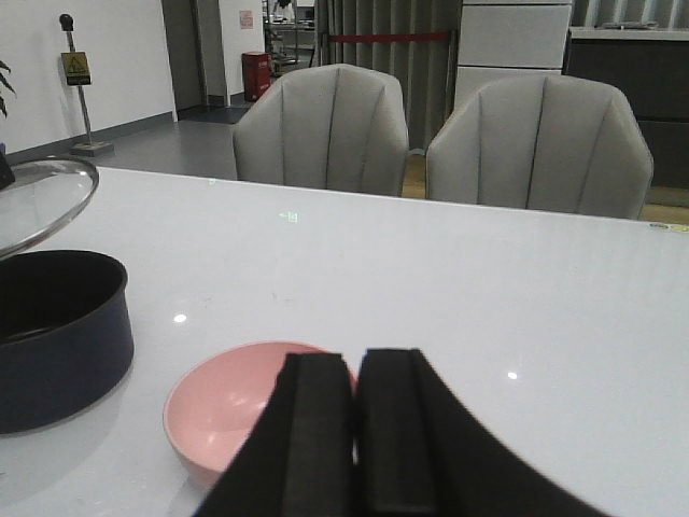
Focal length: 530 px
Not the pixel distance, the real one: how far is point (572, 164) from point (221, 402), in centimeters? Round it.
106cm
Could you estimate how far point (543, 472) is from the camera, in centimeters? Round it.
38cm
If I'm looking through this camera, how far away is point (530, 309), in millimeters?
584mm
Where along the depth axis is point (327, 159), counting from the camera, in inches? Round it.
58in
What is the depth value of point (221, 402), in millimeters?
398mm
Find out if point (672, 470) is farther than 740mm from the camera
nope
